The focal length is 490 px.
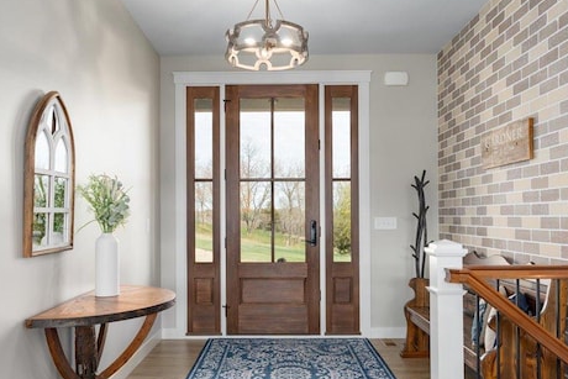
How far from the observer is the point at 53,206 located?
90.9 inches

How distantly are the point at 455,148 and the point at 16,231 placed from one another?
3.43m

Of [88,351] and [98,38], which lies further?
[98,38]

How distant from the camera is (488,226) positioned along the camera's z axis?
3.55 metres

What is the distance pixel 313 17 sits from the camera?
382 cm

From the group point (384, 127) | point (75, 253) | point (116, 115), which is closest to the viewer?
point (75, 253)

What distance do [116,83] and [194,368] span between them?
2.11 m

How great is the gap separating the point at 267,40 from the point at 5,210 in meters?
1.51

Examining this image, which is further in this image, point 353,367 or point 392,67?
point 392,67

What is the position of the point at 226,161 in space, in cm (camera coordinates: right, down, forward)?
(-53, -26, 454)

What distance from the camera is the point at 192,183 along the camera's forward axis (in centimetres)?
456

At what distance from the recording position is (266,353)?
3.93m

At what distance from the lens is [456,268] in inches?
88.0

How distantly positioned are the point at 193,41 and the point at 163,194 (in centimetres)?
139

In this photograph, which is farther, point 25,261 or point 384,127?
point 384,127

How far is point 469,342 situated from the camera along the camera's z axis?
2.93 m

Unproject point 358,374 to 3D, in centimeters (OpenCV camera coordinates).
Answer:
(53, 131, 340)

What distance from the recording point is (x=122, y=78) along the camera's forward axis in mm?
3484

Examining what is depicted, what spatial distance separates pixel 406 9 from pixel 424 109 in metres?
1.21

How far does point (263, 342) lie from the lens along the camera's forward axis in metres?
4.27

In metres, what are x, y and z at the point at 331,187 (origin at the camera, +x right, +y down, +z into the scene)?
(0.44, -0.02, 4.56)

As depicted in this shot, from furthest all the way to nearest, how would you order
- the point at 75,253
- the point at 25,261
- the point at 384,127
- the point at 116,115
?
the point at 384,127
the point at 116,115
the point at 75,253
the point at 25,261

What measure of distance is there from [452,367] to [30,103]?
224cm
